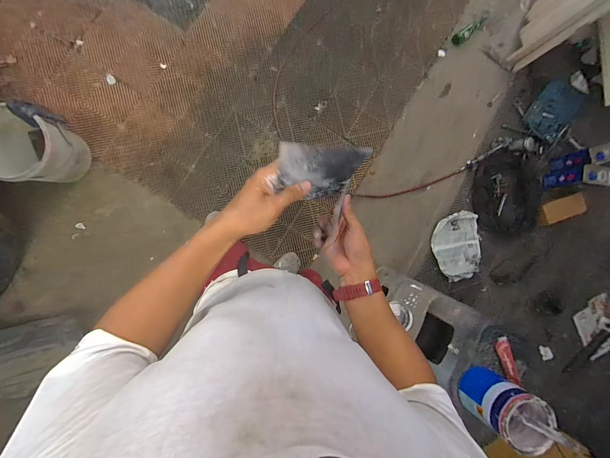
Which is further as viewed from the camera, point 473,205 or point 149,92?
point 473,205

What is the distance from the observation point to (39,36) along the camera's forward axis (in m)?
1.356

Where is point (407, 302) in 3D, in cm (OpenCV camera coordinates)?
(47.7, 34.4, 128.1)

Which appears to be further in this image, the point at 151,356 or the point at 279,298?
the point at 279,298

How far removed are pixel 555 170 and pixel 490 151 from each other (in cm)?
40.5

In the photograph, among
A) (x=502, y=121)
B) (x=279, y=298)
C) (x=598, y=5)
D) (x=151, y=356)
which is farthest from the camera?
(x=502, y=121)

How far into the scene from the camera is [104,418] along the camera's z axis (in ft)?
0.709

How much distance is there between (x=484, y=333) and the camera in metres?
1.029

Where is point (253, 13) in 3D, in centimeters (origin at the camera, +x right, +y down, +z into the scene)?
(-27.3, -115.6, 147.4)

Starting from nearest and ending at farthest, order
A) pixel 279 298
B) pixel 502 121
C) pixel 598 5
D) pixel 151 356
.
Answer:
pixel 151 356
pixel 279 298
pixel 598 5
pixel 502 121

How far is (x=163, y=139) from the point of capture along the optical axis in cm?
143.1

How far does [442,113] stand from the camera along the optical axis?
5.394 feet

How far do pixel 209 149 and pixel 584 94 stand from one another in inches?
97.41

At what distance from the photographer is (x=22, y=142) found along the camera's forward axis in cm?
123.3

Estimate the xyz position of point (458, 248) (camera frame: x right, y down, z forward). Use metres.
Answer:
(0.897, 0.115, 1.614)

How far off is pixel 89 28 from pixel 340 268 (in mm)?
1839

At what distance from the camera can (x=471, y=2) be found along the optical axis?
173.8cm

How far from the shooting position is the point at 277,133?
1519 mm

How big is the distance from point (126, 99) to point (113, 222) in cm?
63.7

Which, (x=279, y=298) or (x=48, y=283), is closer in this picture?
(x=279, y=298)

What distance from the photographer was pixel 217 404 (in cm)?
21.9

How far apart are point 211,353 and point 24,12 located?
205.7cm

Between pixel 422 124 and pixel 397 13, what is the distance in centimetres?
65.1
